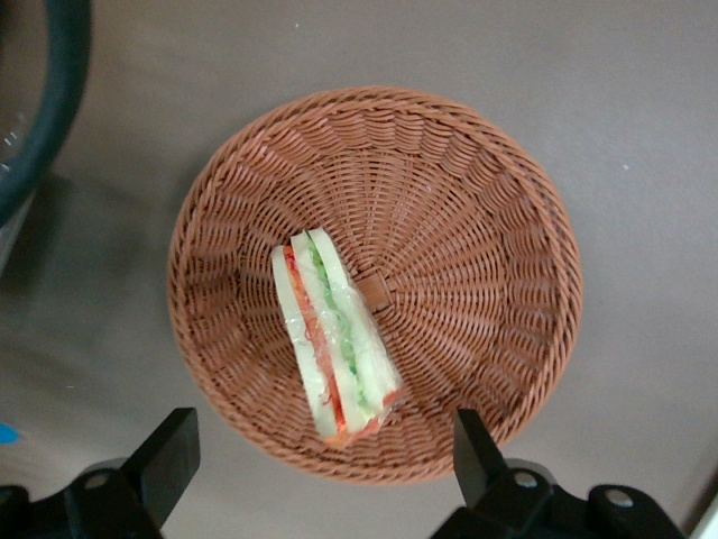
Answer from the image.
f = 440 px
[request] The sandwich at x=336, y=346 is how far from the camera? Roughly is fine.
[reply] about 11 inches
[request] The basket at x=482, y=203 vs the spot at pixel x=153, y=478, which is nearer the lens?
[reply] the spot at pixel x=153, y=478
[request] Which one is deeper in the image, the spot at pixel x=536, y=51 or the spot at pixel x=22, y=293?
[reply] the spot at pixel x=22, y=293
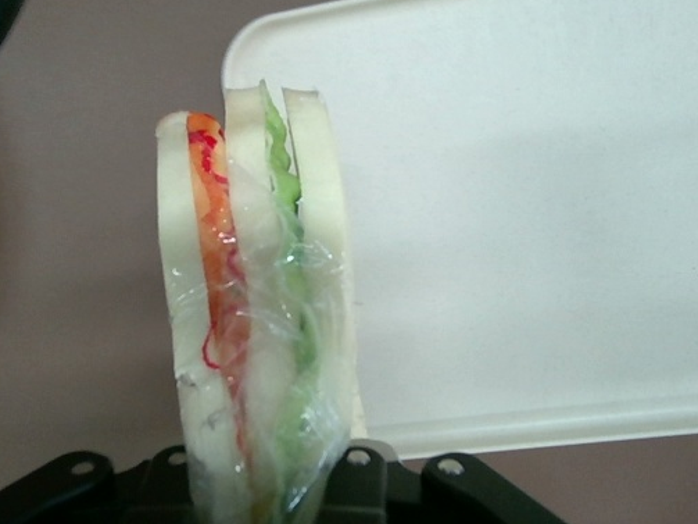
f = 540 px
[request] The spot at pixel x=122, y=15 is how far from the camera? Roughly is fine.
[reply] about 12 inches
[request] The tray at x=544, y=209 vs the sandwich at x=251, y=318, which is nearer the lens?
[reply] the sandwich
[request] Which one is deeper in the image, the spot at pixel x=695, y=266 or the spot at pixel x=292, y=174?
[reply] the spot at pixel x=695, y=266
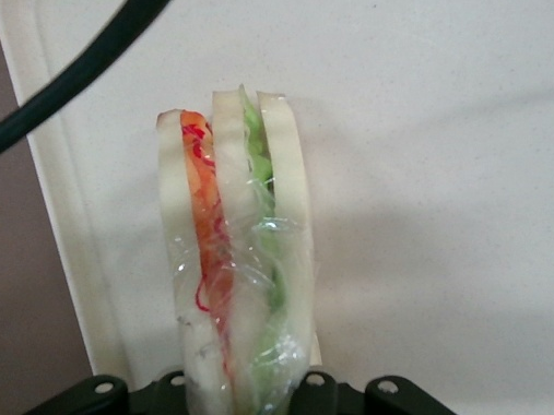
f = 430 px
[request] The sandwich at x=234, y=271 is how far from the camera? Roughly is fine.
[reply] about 5 inches
